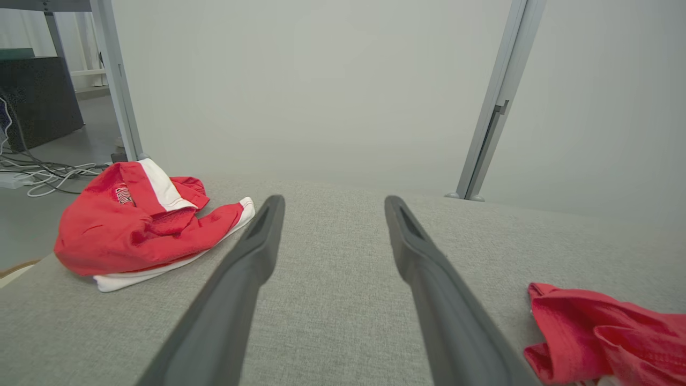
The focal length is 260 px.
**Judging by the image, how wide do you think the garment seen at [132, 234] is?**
Roughly 6.7 in

